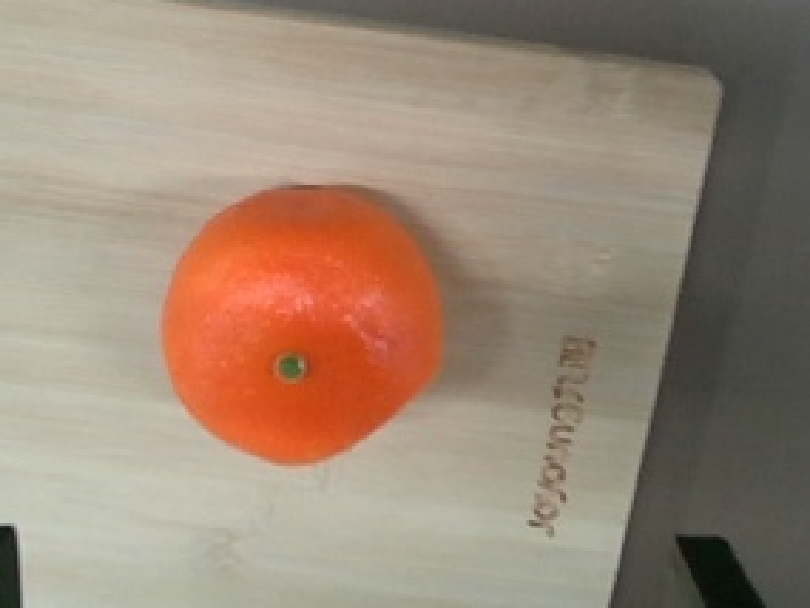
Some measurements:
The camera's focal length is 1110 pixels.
Set the gripper width for the orange seen at (302,325): how wide is it?
[A] 7.4cm [B] 14.2cm [C] 3.8cm
[A] 7.4cm
Find the depth of the orange seen at (302,325).
[A] 12.9cm [B] 27.7cm
[B] 27.7cm
